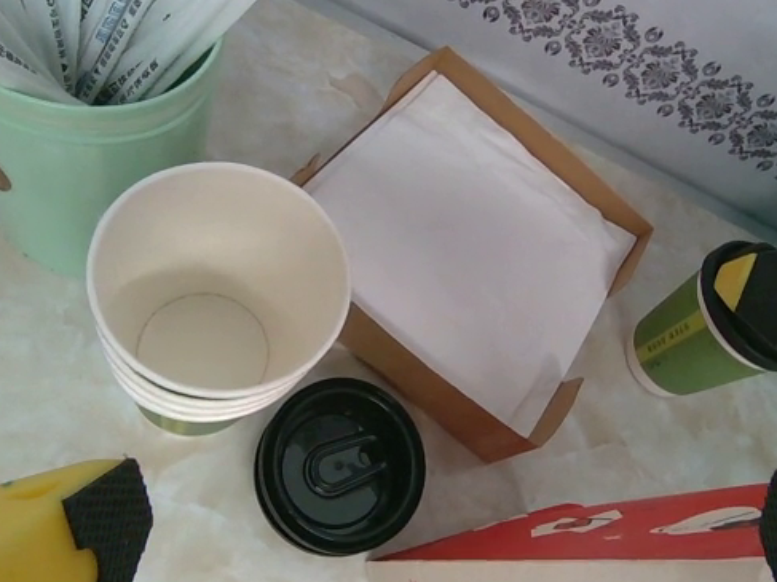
**If grasping right here misses the black lid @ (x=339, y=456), was the gripper too far to the right or left in the camera view?**
right

**Should a hand pushing the black lid toward the gripper rest on its right side, camera's view?**
no

